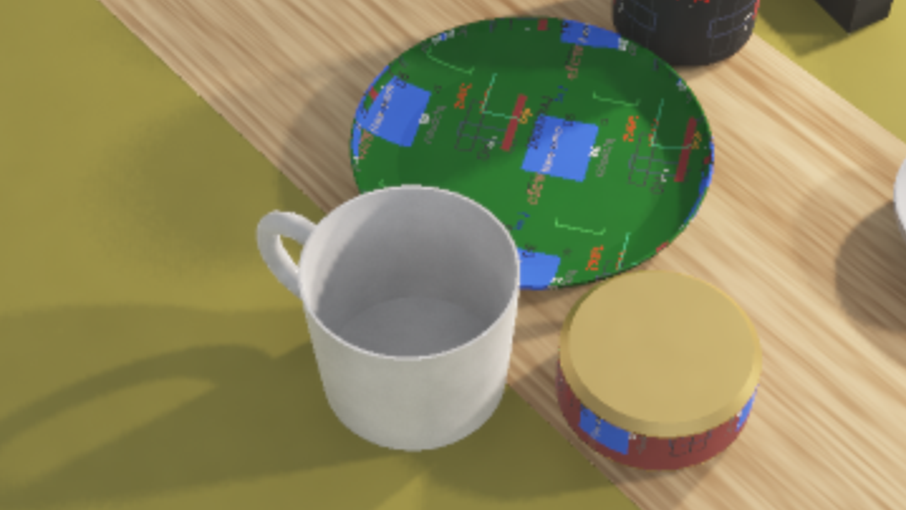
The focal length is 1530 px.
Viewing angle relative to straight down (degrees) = 39
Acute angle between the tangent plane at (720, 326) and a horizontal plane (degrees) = 0
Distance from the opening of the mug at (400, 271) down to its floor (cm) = 6.9
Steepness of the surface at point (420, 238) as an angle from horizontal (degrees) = 87
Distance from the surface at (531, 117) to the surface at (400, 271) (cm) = 12.7
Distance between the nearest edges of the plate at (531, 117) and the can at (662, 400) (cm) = 1.2
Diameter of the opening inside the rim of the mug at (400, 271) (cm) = 8.5
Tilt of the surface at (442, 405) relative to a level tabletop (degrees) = 86
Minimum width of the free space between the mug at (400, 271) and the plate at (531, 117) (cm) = 0.6
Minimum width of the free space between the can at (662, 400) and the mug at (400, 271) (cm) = 1.9
